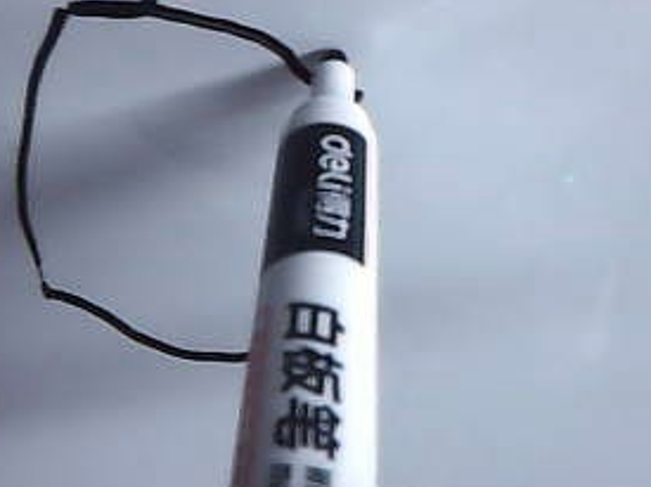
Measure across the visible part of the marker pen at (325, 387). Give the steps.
Real size ≈ 1.2 cm
Edge pixels: (246, 378), (376, 393)
Apparent size = √((376 - 246)² + (393 - 378)²) = 131 px
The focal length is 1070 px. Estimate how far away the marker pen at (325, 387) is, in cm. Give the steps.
Distance from the camera = focal length × real size / apparent size = 1070 × 1.2 / 131 = 9.8 cm
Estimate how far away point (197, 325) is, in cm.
22.0
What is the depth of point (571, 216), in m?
0.191
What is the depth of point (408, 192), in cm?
19.5
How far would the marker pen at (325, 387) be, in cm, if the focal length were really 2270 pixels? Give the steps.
Distance from the camera = focal length × real size / apparent size = 2270 × 1.2 / 131 = 20.8 cm
